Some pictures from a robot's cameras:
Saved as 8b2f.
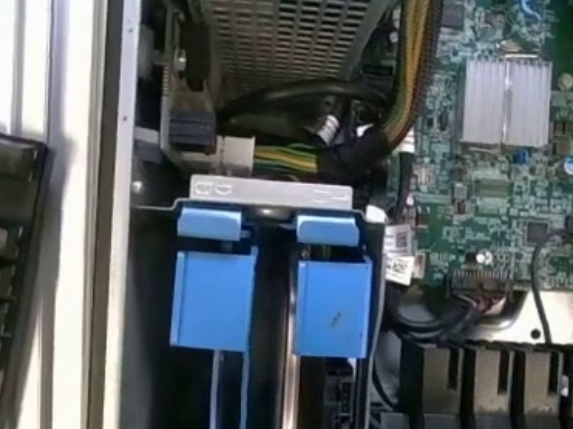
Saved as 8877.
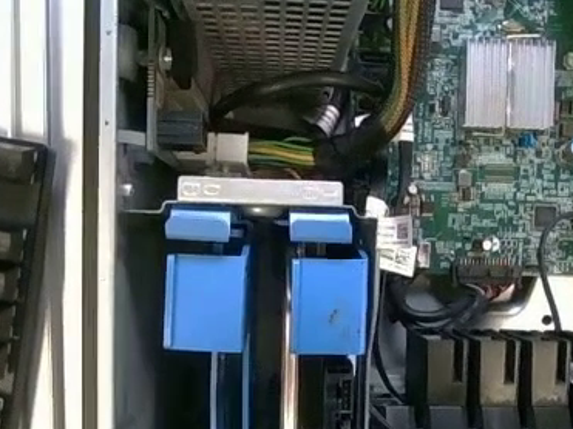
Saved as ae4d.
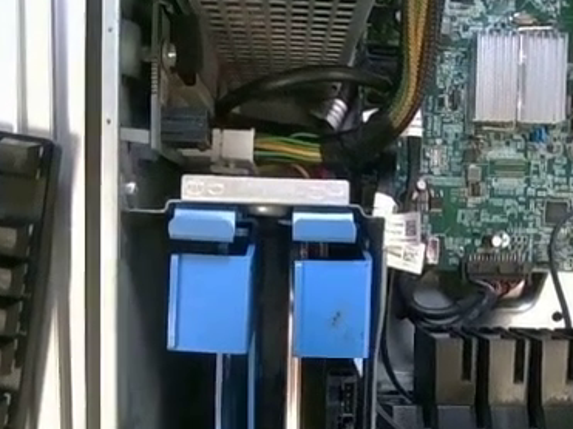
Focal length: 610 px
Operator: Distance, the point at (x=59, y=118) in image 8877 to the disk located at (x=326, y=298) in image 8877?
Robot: Approximately 21.9 cm
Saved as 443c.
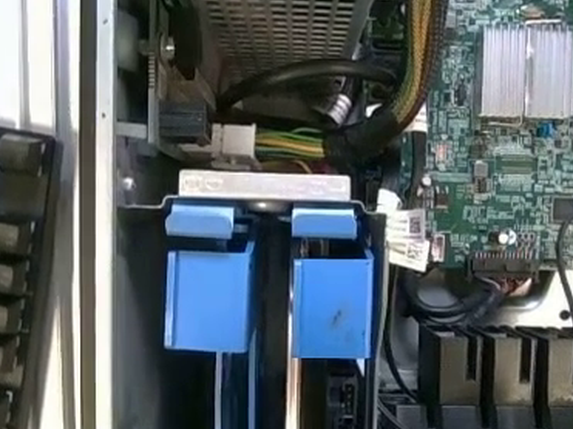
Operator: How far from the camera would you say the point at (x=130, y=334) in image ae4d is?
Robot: Approximately 16.3 cm
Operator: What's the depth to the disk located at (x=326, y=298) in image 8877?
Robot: Approximately 16.5 cm
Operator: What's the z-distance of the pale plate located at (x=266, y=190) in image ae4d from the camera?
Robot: Approximately 16.3 cm
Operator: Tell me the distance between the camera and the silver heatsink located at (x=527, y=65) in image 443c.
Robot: Approximately 28.9 cm
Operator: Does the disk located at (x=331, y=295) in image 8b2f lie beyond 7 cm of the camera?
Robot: Yes
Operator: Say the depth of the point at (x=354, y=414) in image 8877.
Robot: Approximately 17.1 cm
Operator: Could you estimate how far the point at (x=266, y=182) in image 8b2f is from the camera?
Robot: Approximately 16.8 cm
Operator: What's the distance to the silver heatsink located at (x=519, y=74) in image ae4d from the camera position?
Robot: Approximately 29.3 cm
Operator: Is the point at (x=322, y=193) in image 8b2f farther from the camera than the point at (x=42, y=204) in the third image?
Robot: No
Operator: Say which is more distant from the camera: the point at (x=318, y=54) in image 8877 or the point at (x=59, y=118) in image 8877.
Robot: The point at (x=59, y=118) in image 8877
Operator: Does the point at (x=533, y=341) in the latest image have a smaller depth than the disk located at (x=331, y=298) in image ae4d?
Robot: No
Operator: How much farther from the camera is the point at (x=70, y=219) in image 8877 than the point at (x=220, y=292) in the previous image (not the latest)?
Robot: 16.0 cm
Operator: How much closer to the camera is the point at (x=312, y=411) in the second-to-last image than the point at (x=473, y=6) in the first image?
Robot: 14.7 cm
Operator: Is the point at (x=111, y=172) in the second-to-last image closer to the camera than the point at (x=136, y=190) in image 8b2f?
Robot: Yes
